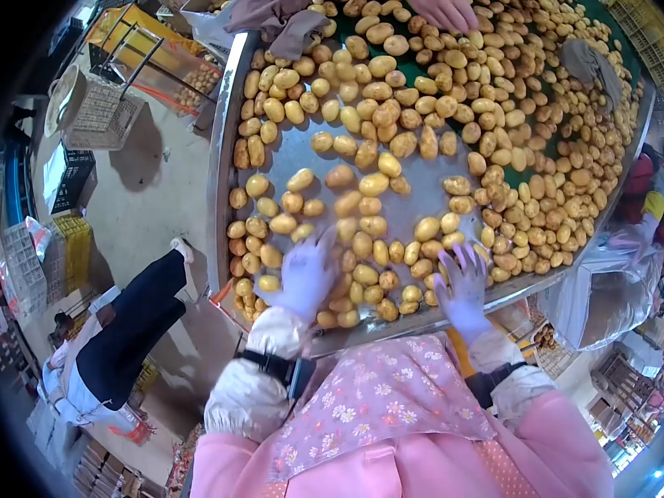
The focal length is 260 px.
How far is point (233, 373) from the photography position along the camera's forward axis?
1.031 ft

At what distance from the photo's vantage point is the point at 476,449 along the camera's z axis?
0.496 feet

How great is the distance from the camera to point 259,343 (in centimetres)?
34.4

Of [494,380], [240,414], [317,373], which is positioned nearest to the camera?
[240,414]

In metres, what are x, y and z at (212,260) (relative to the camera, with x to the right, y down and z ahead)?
(-0.231, 0.020, 0.454)

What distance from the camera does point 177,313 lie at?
1.249 m

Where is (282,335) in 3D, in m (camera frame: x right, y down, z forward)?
(-0.075, 0.124, 0.353)

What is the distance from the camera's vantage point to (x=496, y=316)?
3.281 ft

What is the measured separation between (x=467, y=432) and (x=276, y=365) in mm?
270

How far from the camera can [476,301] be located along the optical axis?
0.401 meters

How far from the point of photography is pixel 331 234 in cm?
46.5

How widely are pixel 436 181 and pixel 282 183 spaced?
0.311 metres

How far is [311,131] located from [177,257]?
1097 mm

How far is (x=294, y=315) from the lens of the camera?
375mm

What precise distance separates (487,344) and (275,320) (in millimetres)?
358

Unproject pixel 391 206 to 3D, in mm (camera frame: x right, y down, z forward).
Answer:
(116, -85, 486)

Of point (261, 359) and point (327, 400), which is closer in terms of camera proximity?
point (327, 400)

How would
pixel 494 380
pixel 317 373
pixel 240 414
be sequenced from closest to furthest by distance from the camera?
pixel 240 414
pixel 494 380
pixel 317 373

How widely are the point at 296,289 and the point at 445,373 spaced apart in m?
0.261

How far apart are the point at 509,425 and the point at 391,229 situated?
43.6 centimetres

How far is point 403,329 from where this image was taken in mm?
521

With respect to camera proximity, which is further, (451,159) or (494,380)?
(451,159)

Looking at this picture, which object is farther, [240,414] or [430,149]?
[430,149]
